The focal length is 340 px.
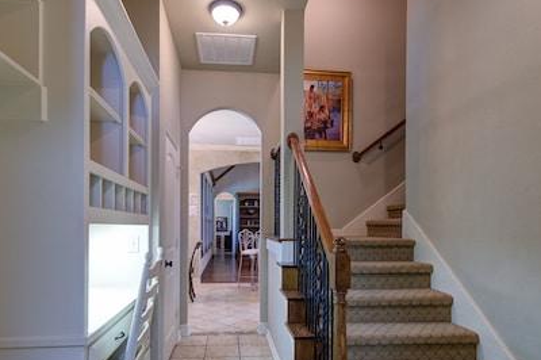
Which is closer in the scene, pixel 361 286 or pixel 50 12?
pixel 50 12

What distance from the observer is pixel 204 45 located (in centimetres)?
354

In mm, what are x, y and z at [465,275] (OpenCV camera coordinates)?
(1323, 661, 2301)

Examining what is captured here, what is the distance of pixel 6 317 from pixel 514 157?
2.68 metres

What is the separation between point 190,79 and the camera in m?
3.99

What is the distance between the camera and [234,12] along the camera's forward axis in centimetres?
300

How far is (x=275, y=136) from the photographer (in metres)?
4.07

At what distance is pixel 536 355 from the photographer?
174 cm

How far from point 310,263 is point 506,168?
4.14 ft

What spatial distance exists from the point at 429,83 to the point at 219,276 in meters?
6.36

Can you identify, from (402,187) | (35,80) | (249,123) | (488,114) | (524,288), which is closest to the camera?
(35,80)

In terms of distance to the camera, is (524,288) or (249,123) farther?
(249,123)

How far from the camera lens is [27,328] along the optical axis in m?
1.35

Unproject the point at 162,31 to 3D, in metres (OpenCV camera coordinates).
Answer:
(-0.89, -1.19, 2.96)

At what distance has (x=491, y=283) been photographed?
6.84 ft

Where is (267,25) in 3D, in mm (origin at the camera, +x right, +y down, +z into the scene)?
(-39, -1366, 3291)

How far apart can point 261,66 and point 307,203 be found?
2244 millimetres

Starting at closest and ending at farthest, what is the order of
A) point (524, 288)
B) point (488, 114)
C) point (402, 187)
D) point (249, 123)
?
point (524, 288)
point (488, 114)
point (402, 187)
point (249, 123)

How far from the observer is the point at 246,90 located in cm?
408

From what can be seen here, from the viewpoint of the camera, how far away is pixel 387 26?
4.25m

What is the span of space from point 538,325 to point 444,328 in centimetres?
57

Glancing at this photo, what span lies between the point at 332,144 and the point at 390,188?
2.76ft

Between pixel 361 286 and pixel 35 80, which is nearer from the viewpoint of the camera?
pixel 35 80
